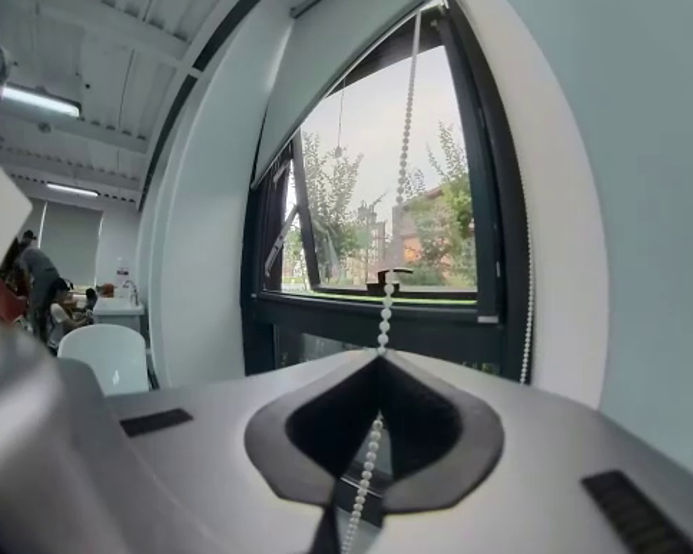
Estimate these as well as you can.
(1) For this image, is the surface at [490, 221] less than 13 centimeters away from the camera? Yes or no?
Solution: no
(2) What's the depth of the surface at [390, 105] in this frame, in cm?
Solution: 52.8 centimeters
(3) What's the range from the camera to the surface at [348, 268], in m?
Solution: 0.770 meters
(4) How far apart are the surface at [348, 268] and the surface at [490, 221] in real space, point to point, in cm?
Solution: 53.4 centimeters
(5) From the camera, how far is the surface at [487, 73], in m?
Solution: 0.233 meters
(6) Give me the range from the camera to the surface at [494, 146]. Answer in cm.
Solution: 24.7 centimeters
